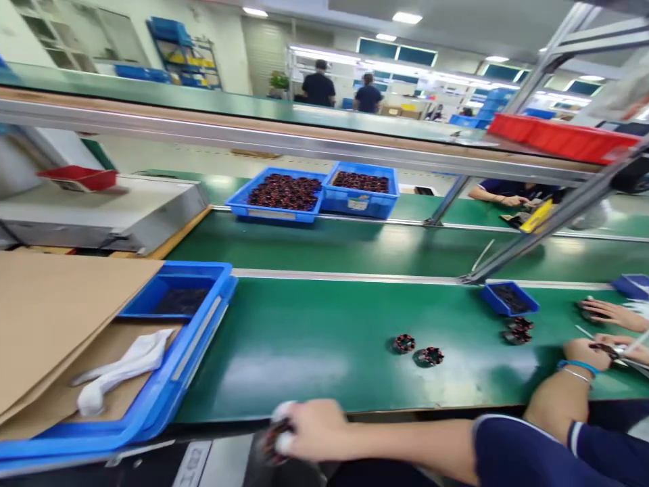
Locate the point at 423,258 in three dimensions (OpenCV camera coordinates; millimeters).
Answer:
(416, 83, 846)

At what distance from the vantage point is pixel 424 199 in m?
1.537

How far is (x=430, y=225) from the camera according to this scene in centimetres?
100.6

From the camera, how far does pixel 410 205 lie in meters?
1.536

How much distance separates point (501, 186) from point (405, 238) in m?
1.038

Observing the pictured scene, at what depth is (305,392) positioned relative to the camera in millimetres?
417

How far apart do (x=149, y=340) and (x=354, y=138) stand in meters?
0.613

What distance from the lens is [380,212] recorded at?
999mm

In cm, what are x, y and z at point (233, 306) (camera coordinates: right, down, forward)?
(-23.6, 22.2, 58.9)

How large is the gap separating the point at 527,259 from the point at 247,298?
1.397 meters

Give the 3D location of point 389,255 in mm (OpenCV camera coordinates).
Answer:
(268, 68, 845)

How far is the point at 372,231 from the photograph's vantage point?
38.68 inches

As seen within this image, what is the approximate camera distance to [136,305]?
0.475m

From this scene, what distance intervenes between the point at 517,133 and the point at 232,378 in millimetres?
1024

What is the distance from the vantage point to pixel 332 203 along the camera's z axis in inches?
39.80

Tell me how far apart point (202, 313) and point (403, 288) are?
53.1cm

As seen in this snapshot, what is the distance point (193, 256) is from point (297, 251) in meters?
0.333

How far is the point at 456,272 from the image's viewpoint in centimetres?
81.1
